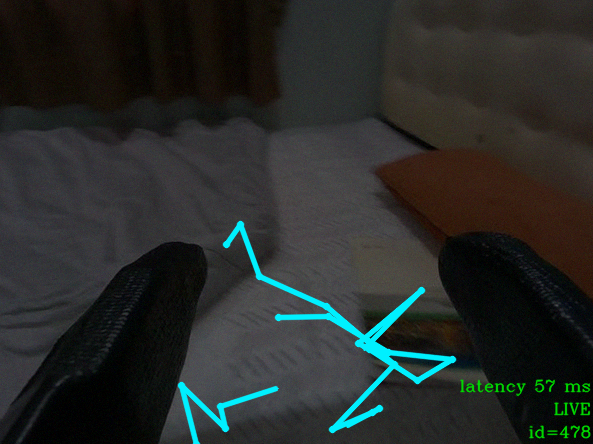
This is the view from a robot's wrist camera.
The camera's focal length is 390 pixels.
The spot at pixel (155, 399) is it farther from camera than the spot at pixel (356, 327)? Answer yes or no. No
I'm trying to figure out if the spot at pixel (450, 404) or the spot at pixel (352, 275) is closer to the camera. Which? The spot at pixel (450, 404)
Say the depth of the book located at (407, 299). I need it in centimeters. 54.7 cm
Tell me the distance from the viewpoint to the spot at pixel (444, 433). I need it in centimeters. 50.3 cm
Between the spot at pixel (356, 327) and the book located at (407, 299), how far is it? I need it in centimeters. 9.5 cm
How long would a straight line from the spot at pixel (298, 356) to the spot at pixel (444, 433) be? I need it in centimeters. 22.8 cm
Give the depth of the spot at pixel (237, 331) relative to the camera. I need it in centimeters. 49.9 cm
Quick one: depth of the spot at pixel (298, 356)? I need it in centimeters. 47.0 cm
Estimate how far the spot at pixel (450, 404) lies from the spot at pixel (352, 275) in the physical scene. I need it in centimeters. 21.6 cm
